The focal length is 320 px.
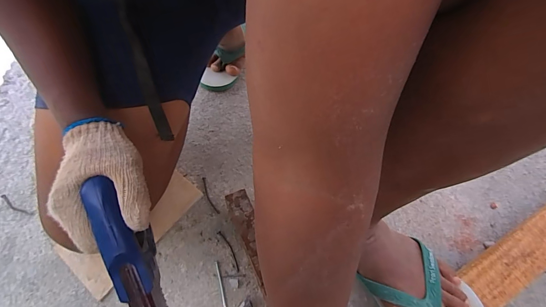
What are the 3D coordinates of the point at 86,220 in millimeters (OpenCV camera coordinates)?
(-161, 58, 273)

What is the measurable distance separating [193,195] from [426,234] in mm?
412

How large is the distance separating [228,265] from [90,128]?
313 mm

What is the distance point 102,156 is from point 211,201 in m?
0.30

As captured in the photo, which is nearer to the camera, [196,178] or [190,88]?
[190,88]

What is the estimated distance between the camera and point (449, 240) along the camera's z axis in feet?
1.73

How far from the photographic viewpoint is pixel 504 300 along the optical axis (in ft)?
1.36

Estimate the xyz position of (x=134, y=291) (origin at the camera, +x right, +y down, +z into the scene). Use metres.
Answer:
(-0.118, 0.118, 0.269)

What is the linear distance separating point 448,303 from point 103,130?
1.397ft

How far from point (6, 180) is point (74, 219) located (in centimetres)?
46.3

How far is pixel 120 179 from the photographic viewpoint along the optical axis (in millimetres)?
281

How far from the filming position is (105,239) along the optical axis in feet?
0.89

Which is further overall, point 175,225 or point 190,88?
point 175,225

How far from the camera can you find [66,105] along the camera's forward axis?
0.34 m

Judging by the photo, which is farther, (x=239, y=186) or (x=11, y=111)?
(x=11, y=111)

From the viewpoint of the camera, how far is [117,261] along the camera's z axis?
0.27m

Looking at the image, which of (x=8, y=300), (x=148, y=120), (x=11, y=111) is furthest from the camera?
(x=11, y=111)

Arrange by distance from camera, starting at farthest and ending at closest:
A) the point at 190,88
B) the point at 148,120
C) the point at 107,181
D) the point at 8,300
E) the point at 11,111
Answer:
the point at 11,111
the point at 8,300
the point at 190,88
the point at 148,120
the point at 107,181

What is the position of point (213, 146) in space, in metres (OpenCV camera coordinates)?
(-0.118, -0.014, 0.623)

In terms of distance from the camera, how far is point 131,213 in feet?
0.89

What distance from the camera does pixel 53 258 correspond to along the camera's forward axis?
1.718ft

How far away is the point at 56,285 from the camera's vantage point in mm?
503

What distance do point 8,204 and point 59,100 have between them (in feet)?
1.26
